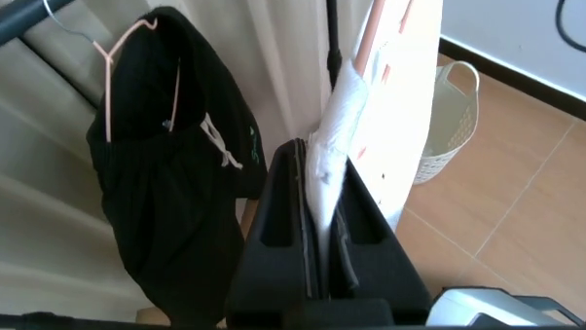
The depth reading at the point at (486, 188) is 1.31 m.
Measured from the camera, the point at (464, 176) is 1.35 m away.
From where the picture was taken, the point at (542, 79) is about 1.36 m away.
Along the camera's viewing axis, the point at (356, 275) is 0.08 m out.
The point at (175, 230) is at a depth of 0.39 m.
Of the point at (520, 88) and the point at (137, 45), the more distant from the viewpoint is the point at (520, 88).
